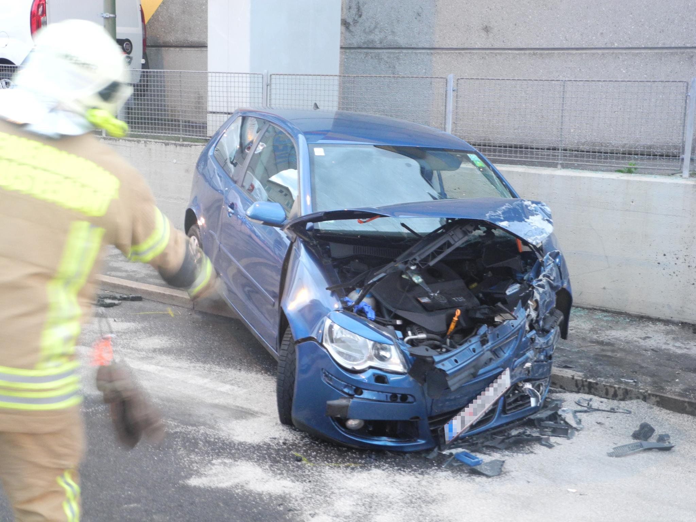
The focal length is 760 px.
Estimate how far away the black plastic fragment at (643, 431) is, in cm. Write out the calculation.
Edge pixels: (648, 423), (634, 439)
Real span ≈ 12.5 cm
Span in pixels = sqrt((648 - 634)^2 + (439 - 423)^2) = 21 px
Depth = focal length * real span / span in pixels = 760 * 12.5 / 21 = 452.4 cm
